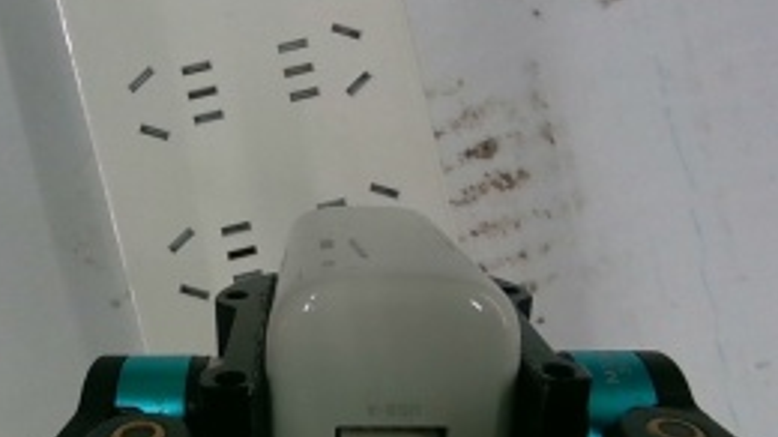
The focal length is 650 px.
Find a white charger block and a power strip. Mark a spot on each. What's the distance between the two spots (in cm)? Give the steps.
White charger block: at (393, 324), depth ≈ 7.5 cm
Power strip: at (240, 31), depth ≈ 16.4 cm
Gap across the image ≈ 7.4 cm
Depth gap = 16.4 − 7.5 = 8.9 cm
Distance = √(gap across the image² + depth gap²) = √(7.4² + 8.9²) = 11.6 cm
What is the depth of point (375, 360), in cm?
7.6
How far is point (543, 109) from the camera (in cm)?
19.7
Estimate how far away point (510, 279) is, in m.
0.199
